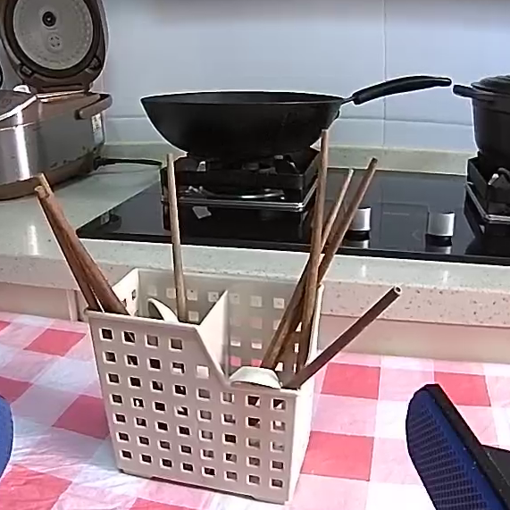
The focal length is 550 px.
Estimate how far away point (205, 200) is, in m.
0.789
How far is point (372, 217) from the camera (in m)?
0.710
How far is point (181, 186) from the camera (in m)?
0.806
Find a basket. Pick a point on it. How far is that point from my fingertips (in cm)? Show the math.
Where the fingertips would meet: pixel (213, 403), depth ≈ 12.9 cm
Basket: pixel (179, 419), depth ≈ 37.4 cm
Ahead = object depth - fingertip depth = 37.4 - 12.9 = 24.5 cm
Right of the fingertips ≈ -2.2 cm
Down from the fingertips ≈ 8.1 cm
Distance = √(ahead² + right² + down²) = √(24.5² + (-2.2)² + 8.1²) = 25.9 cm
